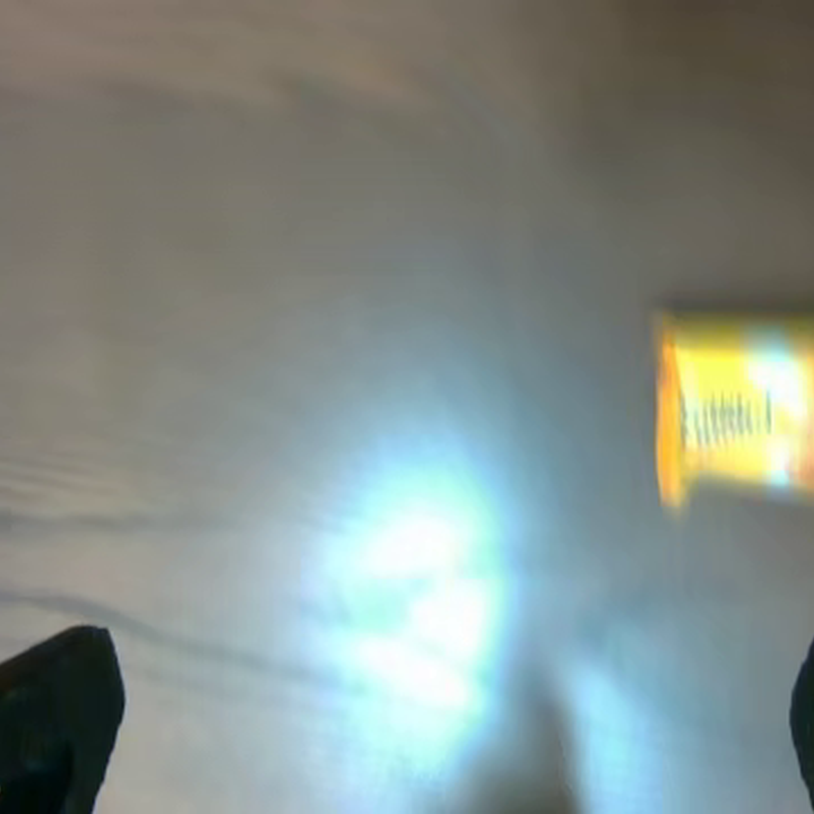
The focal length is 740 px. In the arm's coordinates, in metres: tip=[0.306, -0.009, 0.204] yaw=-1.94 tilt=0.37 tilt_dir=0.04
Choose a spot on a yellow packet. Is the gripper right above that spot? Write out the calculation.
Yellow packet: pixel (754, 371)
Where the gripper would land: (525, 430)
Offset right in the picture ≈ 0.081 m
Offset up in the picture ≈ 0.028 m
Picture right, in the arm's axes = (cos(yaw), sin(yaw)) = (cos(-1.94), sin(-1.94)) = (-0.361, -0.933)
Picture up, in the arm's axes = (-sin(yaw), cos(yaw)) = (0.933, -0.361)
Move = offset right × picture right + offset up × picture up = 0.081 × (-0.361, -0.933) + 0.028 × (0.933, -0.361) = (-0.003, -0.086) m
Goal = tip + move = (0.306, -0.009) + (-0.003, -0.086) = (0.303, -0.095) m
Length of the move = √((-0.003)² + (-0.086)²) = 0.086 m
Lined up (within 0.02 m)? 0.086 ≥ 0.02, so no
